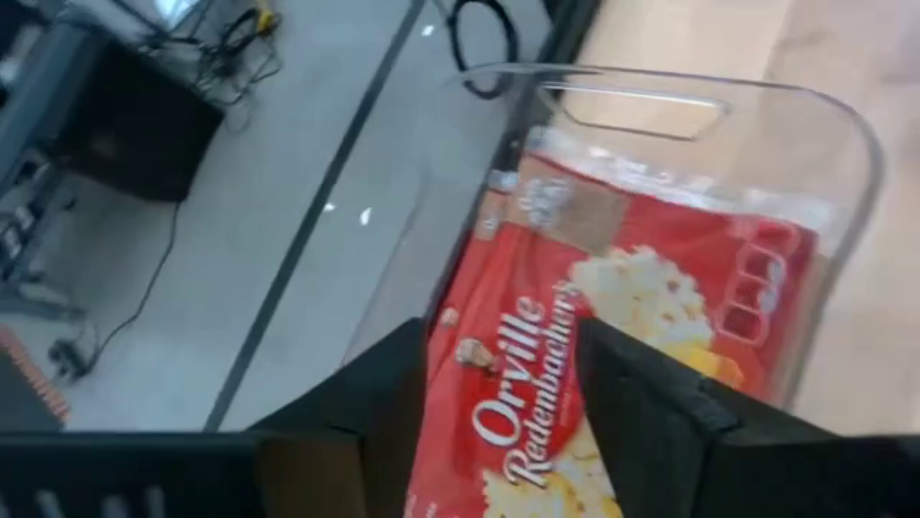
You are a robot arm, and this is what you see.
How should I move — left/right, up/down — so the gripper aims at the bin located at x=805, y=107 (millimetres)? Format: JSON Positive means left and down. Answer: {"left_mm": -167, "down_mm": -50}
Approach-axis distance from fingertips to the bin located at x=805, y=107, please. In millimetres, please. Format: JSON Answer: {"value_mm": 158}
